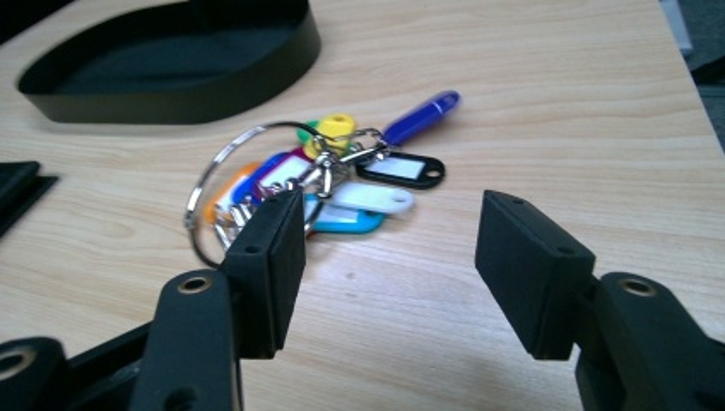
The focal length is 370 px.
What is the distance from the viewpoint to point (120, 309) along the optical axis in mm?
174

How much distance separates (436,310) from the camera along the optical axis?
0.14 meters

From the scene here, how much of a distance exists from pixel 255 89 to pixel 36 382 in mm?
231

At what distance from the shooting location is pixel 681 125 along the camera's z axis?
0.555ft

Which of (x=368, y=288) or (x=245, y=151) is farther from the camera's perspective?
(x=245, y=151)

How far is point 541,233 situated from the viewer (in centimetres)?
7.6

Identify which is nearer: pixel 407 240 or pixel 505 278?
pixel 505 278

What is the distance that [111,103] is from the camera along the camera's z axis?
0.902 feet

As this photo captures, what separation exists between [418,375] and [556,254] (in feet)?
0.25

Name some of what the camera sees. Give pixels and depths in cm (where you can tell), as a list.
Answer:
- metal ring [329,175]
- black oval tray [171,55]: 36.0 cm

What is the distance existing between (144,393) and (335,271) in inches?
4.53

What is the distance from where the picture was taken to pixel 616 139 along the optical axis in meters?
0.17

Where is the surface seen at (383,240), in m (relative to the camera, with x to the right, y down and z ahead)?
(0.010, 0.016, 0.165)

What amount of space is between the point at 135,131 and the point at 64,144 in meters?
0.07

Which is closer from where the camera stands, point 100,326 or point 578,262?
point 578,262

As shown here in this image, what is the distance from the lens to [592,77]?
204 mm

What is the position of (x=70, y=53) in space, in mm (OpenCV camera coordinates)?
(-304, -158, 386)

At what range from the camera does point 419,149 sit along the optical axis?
0.647 ft
